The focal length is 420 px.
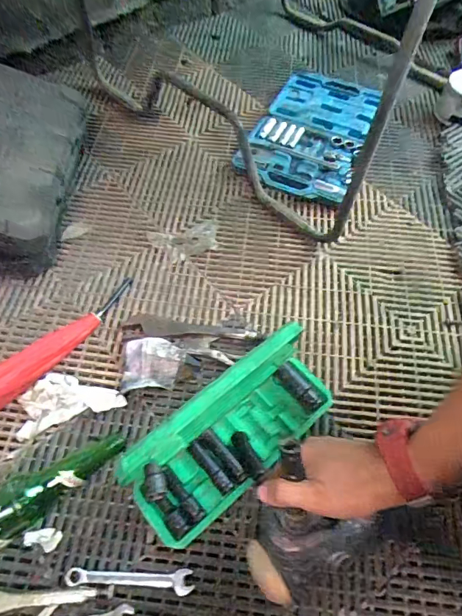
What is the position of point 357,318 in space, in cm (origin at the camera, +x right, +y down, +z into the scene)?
(20.9, 1.8, 68.8)

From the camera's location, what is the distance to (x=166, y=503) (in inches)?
20.10

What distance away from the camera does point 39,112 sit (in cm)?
71.8

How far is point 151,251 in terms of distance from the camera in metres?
0.74

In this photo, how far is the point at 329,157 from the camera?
0.85m

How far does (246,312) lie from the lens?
2.275ft

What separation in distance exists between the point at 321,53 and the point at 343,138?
15.89 inches

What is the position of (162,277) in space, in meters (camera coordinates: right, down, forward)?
(-0.118, -0.052, 0.716)

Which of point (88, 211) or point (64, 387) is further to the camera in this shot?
point (88, 211)

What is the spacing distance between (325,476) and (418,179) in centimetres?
68.4

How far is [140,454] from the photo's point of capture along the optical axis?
0.44 meters

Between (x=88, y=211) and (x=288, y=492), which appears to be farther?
(x=88, y=211)

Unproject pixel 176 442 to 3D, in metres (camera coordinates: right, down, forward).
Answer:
(-0.060, 0.147, 0.453)

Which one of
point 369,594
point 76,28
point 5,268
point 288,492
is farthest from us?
point 76,28

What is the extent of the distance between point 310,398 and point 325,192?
0.41 meters

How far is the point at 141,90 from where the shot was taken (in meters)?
0.95

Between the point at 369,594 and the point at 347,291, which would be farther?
the point at 347,291

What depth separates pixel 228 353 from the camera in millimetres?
643

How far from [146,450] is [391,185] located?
2.280ft

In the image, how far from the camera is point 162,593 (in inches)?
19.18

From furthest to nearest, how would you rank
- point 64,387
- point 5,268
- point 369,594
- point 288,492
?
1. point 5,268
2. point 64,387
3. point 369,594
4. point 288,492

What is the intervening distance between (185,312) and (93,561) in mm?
360

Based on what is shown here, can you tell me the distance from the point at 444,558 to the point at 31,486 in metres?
0.51
